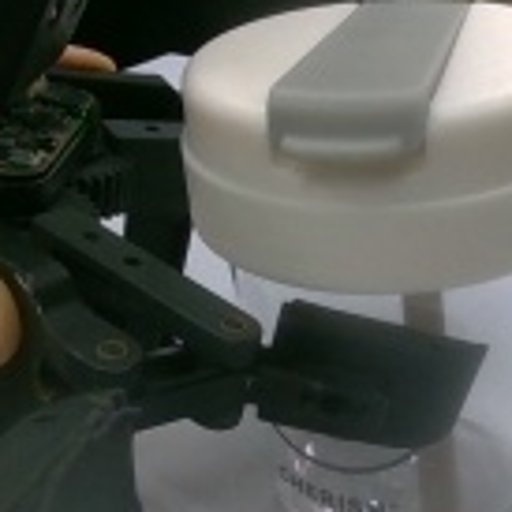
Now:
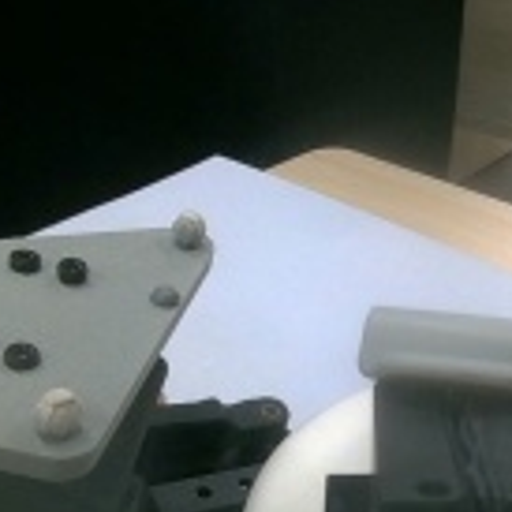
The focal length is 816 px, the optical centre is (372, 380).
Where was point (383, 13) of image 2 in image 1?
out of view
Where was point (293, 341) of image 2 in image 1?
hidden
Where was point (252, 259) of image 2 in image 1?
hidden
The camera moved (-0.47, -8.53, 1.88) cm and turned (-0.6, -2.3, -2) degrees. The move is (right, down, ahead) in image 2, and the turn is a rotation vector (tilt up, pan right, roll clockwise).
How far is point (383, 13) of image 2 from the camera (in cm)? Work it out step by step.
Match in image 1: out of view, so can't triangulate
Depth by eye ≈ 111.2 cm
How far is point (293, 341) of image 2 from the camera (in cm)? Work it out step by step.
Match in image 1: hidden, so can't triangulate
Depth by eye ≈ 37.2 cm
